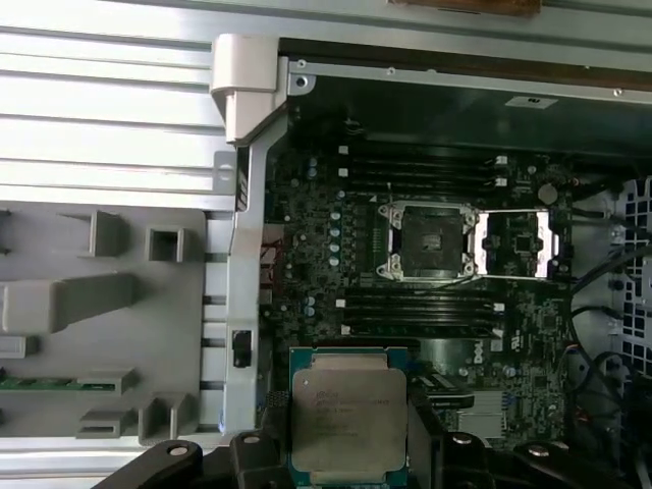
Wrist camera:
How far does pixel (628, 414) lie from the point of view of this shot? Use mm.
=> Somewhere near 352 mm.
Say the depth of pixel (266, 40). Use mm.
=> Looks like 215 mm.
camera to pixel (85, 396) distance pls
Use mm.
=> About 358 mm from the camera.
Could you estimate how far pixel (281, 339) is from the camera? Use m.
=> Somewhere near 0.364 m.
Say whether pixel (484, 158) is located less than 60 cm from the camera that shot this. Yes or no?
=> yes
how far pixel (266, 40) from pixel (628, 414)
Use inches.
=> Straight line: 16.4 in.
